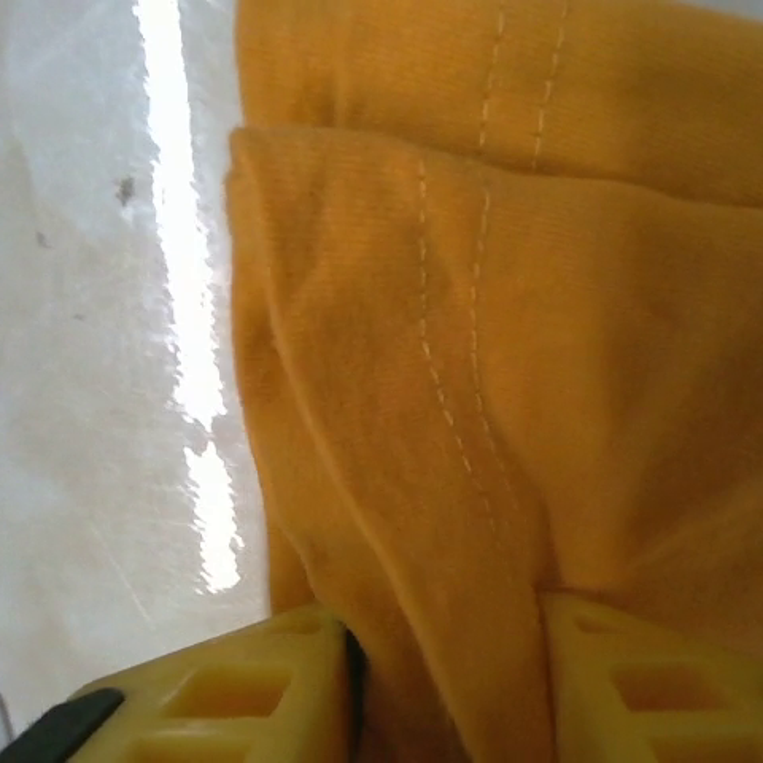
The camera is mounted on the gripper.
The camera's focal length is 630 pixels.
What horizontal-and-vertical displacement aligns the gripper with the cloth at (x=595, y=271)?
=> Right by 0.018 m, up by 0.051 m
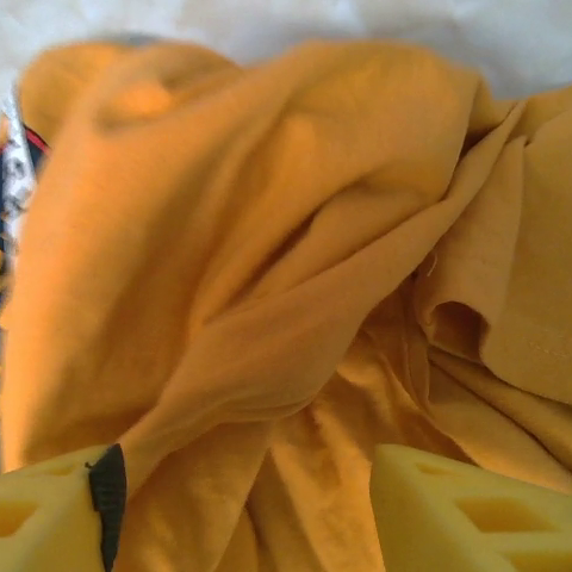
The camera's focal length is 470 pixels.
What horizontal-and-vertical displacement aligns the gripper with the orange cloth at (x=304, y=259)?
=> Right by 0.015 m, up by 0.026 m
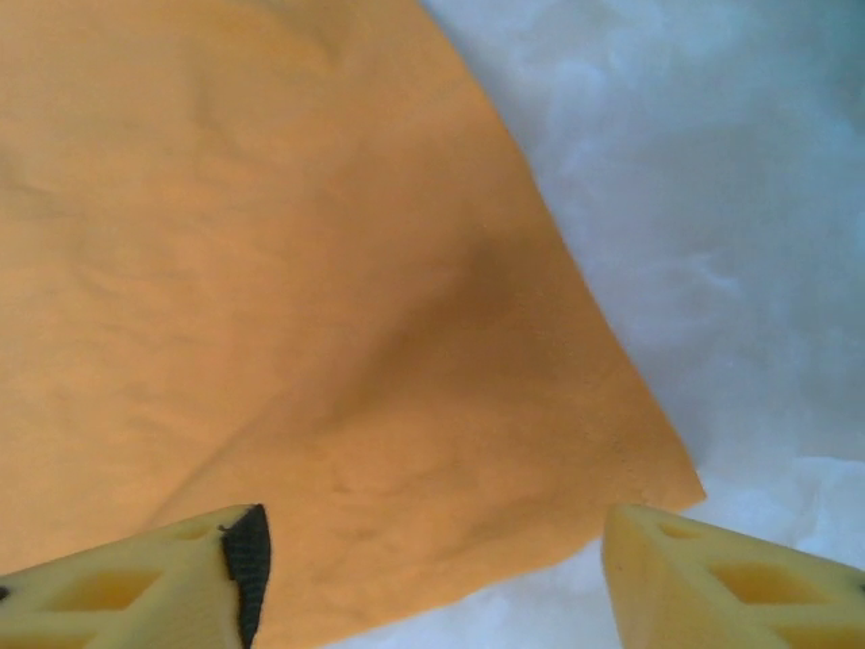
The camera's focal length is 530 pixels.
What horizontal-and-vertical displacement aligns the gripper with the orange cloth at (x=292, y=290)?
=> Left by 0.049 m, up by 0.004 m
